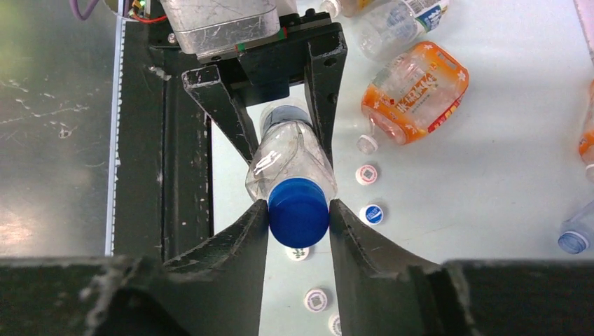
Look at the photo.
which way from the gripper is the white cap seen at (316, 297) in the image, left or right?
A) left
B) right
B
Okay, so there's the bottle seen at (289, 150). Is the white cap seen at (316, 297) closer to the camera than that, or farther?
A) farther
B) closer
A
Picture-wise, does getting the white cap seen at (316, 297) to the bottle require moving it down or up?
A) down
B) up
B
